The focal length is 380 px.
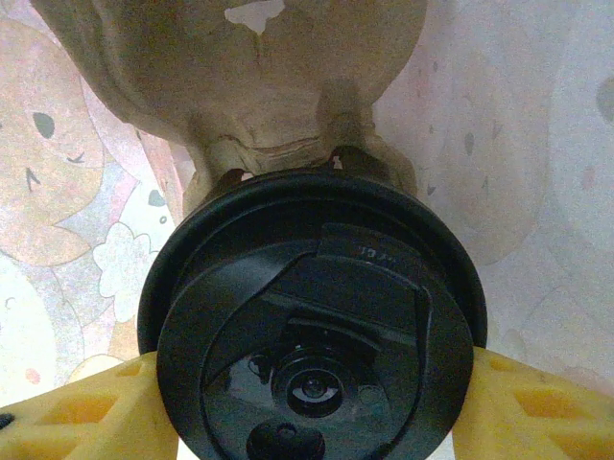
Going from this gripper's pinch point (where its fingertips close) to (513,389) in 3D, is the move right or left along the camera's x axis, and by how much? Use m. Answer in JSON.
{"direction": "right", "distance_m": 0.038}

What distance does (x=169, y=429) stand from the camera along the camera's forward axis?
0.079 metres

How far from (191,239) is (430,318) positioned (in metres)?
0.054

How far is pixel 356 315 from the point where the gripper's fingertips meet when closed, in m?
0.029

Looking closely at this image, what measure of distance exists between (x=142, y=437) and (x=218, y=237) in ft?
0.132

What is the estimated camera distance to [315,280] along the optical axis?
0.233 ft

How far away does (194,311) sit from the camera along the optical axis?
0.242ft

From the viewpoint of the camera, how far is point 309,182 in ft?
0.266

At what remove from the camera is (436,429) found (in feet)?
0.272

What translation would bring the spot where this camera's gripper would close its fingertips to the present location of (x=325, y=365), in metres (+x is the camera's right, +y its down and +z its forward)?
(0.002, -0.009, -0.021)

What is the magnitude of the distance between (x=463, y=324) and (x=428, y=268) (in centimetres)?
1.4

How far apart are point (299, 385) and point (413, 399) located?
2.5 centimetres

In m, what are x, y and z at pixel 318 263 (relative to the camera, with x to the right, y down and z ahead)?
(0.002, 0.006, 0.070)

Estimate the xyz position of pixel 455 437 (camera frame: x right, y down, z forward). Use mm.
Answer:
(32, 45, 81)

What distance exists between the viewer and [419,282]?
0.237 ft

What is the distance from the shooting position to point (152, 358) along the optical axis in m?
0.085

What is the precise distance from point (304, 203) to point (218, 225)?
0.067ft

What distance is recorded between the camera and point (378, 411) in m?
0.078

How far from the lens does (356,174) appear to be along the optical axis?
3.29 inches

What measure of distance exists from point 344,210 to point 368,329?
25 mm

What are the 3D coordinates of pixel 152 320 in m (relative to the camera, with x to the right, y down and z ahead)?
(-0.038, 0.022, 0.090)
